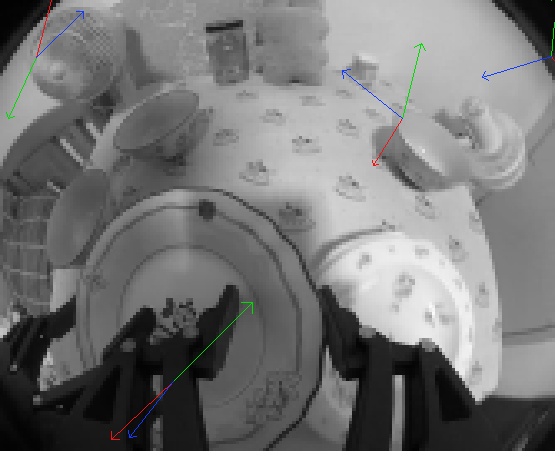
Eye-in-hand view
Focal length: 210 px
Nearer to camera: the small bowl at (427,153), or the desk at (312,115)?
The small bowl
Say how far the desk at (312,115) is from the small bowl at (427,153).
189 mm
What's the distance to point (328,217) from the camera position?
232 mm
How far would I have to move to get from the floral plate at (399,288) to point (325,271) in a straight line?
77 mm
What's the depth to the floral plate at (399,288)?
171 mm
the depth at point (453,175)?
208 mm
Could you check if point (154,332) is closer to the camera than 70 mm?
No
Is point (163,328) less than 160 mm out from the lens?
Yes
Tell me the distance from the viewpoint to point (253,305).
121 mm
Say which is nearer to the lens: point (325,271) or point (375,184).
Point (325,271)
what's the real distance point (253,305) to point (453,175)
300 mm
